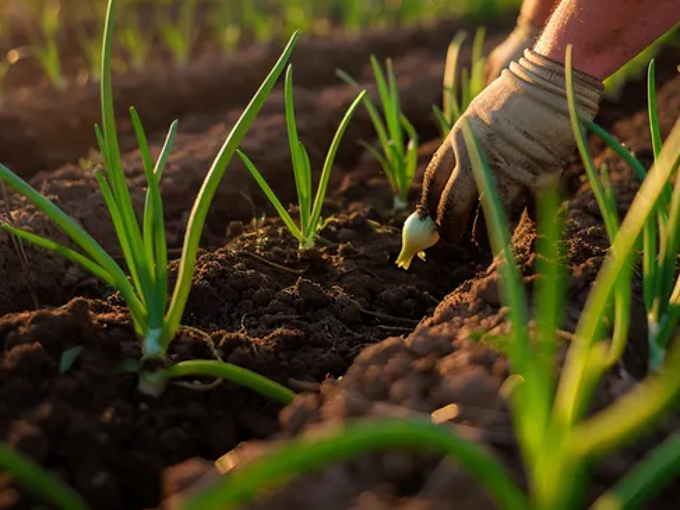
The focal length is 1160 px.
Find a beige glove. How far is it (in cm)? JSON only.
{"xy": [508, 141], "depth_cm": 95.3}
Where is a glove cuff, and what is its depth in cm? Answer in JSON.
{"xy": [555, 81], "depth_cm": 94.3}
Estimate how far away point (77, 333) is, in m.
0.834
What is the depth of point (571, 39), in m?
0.926
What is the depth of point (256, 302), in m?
0.960
